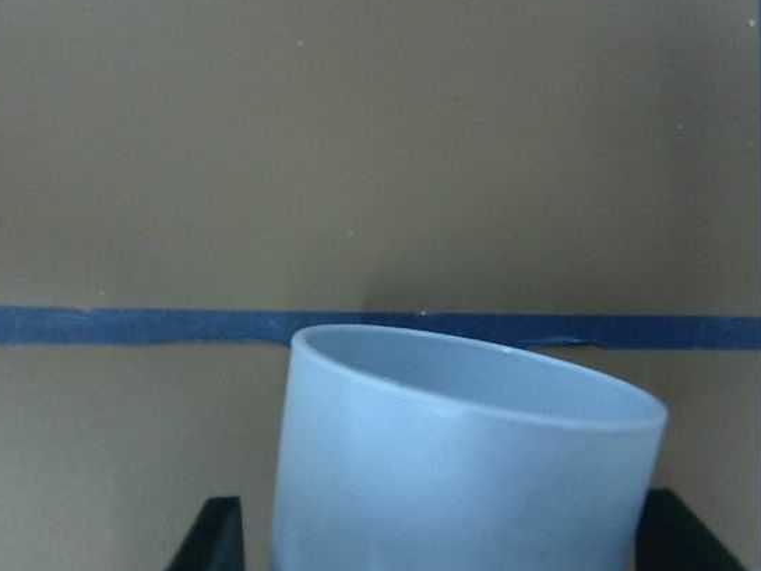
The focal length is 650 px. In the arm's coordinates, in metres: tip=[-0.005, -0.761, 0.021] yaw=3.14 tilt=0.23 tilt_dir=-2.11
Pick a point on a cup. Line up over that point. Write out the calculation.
Cup: at (468, 496)
Going straight down, the gripper lands at: (435, 507)
Gap right in the image ≈ -0.003 m
Gap up in the image ≈ 0.015 m
Image right, in the arm's axes = (cos(yaw), sin(yaw)) = (cos(3.14), sin(3.14)) = (-1.000, 0.002)
Image up, in the arm's axes = (-sin(yaw), cos(yaw)) = (-0.002, -1.000)
Move = gap right × image right + gap up × image up = -0.003 × (-1.000, 0.002) + 0.015 × (-0.002, -1.000) = (0.003, -0.015) m
Goal = tip + move = (-0.005, -0.761) + (0.003, -0.015) = (-0.002, -0.776) m
Length of the move = √(0.003² + (-0.015)²) = 0.015 m
Lined up already (within 0.02 m)? 0.015 < 0.02, so yes
